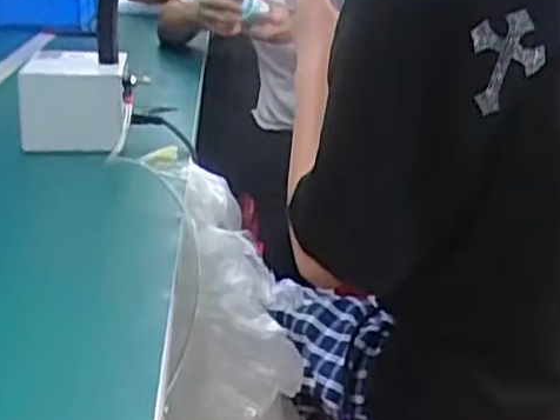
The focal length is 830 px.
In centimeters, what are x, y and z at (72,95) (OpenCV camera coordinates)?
(-25.7, -14.1, 103.3)

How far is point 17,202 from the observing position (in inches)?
36.34

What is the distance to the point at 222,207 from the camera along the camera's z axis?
1036 millimetres

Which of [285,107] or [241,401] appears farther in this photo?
[285,107]

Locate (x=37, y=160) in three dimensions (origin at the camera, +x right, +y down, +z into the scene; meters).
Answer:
(-0.294, -0.060, 1.010)

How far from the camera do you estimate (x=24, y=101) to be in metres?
1.041

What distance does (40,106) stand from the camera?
1044mm

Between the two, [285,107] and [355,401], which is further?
[285,107]

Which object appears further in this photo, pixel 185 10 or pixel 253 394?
pixel 185 10

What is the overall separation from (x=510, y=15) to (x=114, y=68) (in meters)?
0.632

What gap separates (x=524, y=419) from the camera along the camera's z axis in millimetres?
806

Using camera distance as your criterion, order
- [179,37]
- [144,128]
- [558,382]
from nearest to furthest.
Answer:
[558,382], [144,128], [179,37]

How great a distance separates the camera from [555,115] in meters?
0.669

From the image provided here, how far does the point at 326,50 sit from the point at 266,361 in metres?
0.329

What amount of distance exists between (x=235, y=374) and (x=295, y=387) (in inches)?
4.11

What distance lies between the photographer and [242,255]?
96.7 centimetres

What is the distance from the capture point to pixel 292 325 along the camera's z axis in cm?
106.4

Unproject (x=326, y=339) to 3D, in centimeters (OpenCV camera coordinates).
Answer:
(5.7, 15.8, 100.8)

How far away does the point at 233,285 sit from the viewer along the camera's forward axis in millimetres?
891

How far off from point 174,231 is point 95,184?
10.4 cm

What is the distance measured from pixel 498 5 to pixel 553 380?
0.390 meters

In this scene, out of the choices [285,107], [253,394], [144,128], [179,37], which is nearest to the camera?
[253,394]

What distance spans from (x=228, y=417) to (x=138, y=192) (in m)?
0.258
